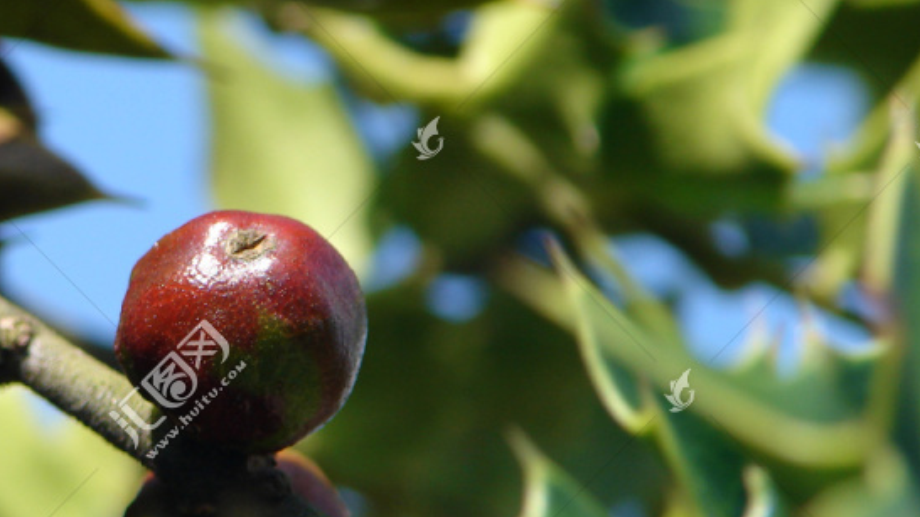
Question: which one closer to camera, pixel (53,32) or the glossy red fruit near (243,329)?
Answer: the glossy red fruit near (243,329)

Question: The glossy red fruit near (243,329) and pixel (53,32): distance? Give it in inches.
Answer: 1.3 inches

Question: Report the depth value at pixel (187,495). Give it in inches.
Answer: 3.9 inches

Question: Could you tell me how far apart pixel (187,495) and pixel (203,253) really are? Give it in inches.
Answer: 0.4 inches

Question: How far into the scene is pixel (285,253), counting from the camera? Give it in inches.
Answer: 3.9 inches

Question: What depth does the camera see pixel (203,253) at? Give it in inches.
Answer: 3.9 inches

